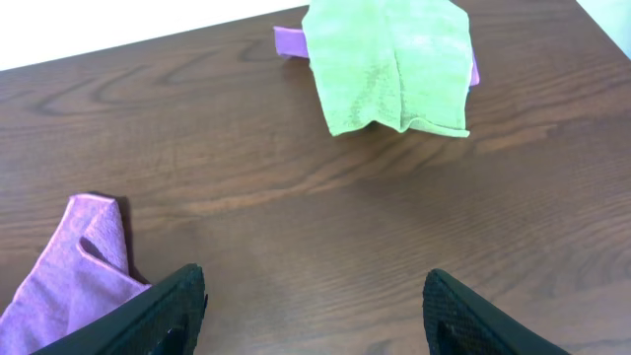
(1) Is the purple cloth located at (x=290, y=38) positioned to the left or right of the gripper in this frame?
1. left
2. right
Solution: 1. left
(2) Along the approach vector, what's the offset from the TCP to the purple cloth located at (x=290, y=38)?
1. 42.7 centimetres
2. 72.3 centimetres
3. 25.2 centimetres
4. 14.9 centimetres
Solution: 1. 42.7 centimetres
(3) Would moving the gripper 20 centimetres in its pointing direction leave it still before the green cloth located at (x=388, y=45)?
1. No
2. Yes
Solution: 2. Yes
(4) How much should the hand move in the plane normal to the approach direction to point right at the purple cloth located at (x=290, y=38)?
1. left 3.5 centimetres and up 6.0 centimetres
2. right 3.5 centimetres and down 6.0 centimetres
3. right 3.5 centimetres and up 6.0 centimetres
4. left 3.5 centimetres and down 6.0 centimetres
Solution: 1. left 3.5 centimetres and up 6.0 centimetres
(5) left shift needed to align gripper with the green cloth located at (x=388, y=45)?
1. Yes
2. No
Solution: 2. No
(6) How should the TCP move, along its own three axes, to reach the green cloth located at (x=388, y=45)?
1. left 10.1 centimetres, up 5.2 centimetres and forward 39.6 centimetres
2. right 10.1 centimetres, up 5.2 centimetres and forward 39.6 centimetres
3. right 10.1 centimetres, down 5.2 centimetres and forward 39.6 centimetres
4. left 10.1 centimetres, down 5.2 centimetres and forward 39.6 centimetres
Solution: 2. right 10.1 centimetres, up 5.2 centimetres and forward 39.6 centimetres
